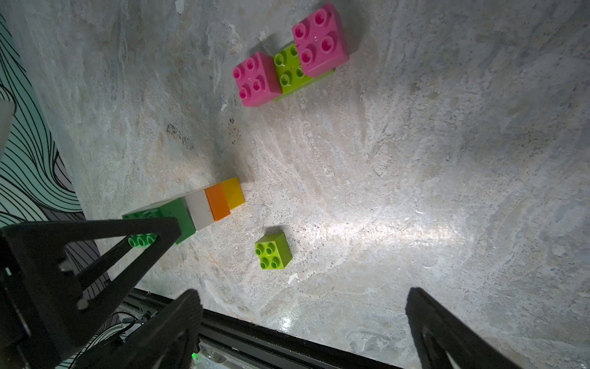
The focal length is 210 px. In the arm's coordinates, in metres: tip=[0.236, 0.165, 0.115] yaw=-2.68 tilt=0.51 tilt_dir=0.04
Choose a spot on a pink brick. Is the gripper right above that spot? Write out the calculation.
Pink brick: pixel (255, 73)
Going straight down, the gripper lands at: (357, 210)
Offset right in the picture ≈ -0.086 m
Offset up in the picture ≈ 0.111 m
Picture right, in the arm's axes = (cos(yaw), sin(yaw)) = (cos(-2.68), sin(-2.68)) = (-0.895, -0.445)
Picture up, in the arm's axes = (-sin(yaw), cos(yaw)) = (0.445, -0.895)
Move = offset right · picture right + offset up · picture up = -0.086 · (-0.895, -0.445) + 0.111 · (0.445, -0.895) = (0.126, -0.061) m
Goal = tip + move = (0.236, 0.165) + (0.126, -0.061) = (0.362, 0.104) m
Length of the move = √(0.126² + (-0.061)²) = 0.140 m
Lined up (within 0.02 m)? 0.140 ≥ 0.02, so no
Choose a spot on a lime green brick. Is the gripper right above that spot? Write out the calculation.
Lime green brick: pixel (273, 251)
Going straight down, the gripper lands at: (357, 210)
Offset right in the picture ≈ -0.082 m
Offset up in the picture ≈ -0.053 m
Picture right, in the arm's axes = (cos(yaw), sin(yaw)) = (cos(-2.68), sin(-2.68)) = (-0.895, -0.445)
Picture up, in the arm's axes = (-sin(yaw), cos(yaw)) = (0.445, -0.895)
Move = offset right · picture right + offset up · picture up = -0.082 · (-0.895, -0.445) + (-0.053) · (0.445, -0.895) = (0.050, 0.084) m
Goal = tip + move = (0.236, 0.165) + (0.050, 0.084) = (0.286, 0.249) m
Length of the move = √(0.050² + 0.084²) = 0.098 m
Lined up (within 0.02 m)? 0.098 ≥ 0.02, so no
